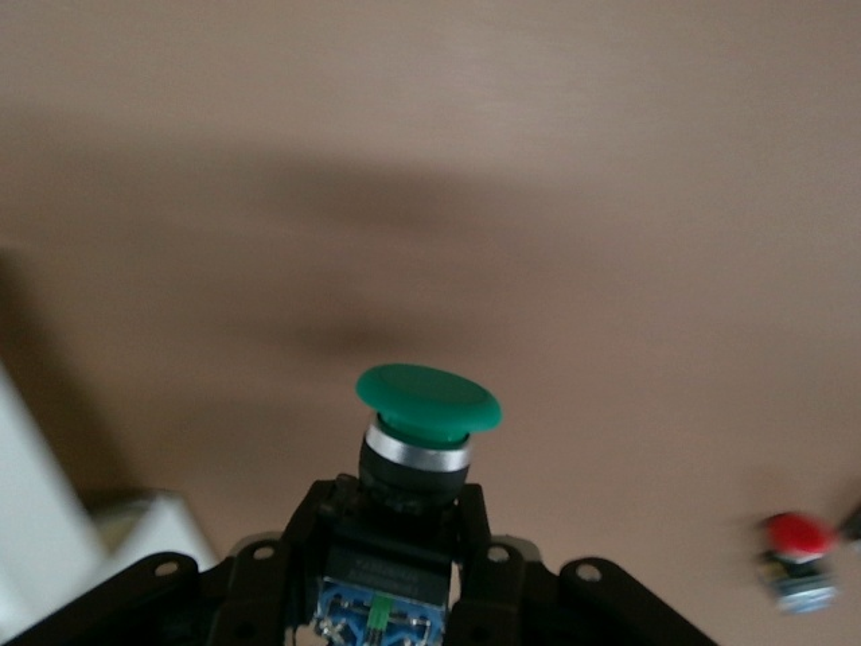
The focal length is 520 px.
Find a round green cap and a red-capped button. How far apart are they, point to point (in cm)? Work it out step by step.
Round green cap: pixel (432, 407), depth ≈ 13.4 cm
Red-capped button: pixel (797, 534), depth ≈ 40.2 cm
Offset across the image ≈ 31.7 cm
Depth offset = 40.2 − 13.4 = 26.8 cm
Total distance = √(offset across the image² + depth offset²) = √(31.7² + 26.8²) = 41.5 cm
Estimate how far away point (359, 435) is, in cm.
39.4
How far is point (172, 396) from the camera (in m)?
0.382
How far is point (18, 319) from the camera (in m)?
0.361
